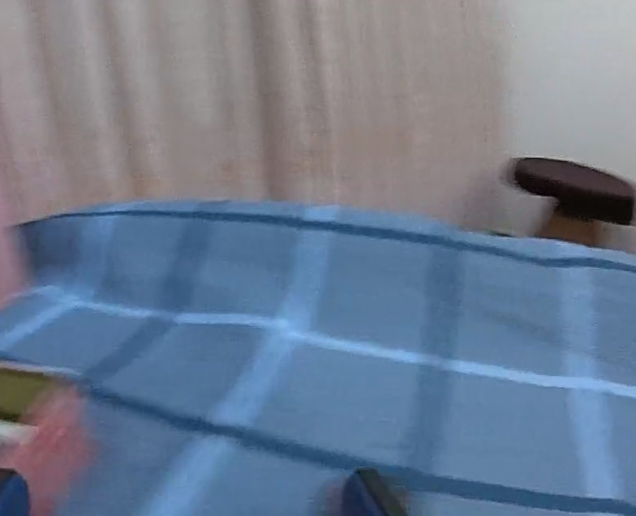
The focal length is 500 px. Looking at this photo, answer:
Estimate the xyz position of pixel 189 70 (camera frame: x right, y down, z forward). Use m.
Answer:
(-0.300, -0.492, 1.192)

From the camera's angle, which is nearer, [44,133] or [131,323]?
[131,323]

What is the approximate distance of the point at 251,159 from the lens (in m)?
1.416

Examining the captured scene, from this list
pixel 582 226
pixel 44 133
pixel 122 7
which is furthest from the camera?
pixel 582 226

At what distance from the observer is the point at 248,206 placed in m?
0.435

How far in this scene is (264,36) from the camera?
1328mm

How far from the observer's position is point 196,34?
1.166 metres

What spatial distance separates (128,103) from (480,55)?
170.6cm

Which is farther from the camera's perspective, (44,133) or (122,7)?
(122,7)

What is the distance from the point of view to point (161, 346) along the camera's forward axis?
0.330 meters

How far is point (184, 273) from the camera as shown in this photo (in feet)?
1.306

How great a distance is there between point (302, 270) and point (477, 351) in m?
0.145

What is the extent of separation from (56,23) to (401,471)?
1.122 metres

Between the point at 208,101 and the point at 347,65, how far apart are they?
1.807 ft

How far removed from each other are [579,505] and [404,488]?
3.70 inches

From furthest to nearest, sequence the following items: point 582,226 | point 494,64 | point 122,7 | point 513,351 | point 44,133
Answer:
point 494,64 > point 582,226 > point 122,7 > point 44,133 > point 513,351

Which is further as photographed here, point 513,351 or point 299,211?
point 299,211

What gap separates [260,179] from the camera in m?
1.471

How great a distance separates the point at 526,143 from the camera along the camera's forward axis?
236.7cm

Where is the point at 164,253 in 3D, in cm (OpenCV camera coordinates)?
(-13.1, -0.5, 41.2)

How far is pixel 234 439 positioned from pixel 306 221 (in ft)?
0.680

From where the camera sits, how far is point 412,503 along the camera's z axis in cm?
20.8

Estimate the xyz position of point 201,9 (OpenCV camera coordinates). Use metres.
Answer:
(-0.252, -0.651, 1.146)
